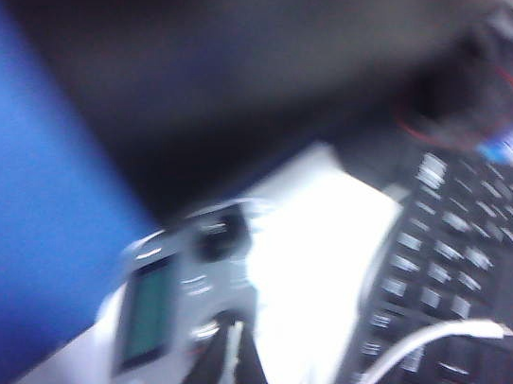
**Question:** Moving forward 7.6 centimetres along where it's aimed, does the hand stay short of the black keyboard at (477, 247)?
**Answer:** Yep.

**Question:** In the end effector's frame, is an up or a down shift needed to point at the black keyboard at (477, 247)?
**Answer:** Go down.

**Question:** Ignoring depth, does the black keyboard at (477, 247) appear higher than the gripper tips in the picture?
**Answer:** Yep.

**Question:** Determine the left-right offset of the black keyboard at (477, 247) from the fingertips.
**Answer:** 144 millimetres to the right, approximately.

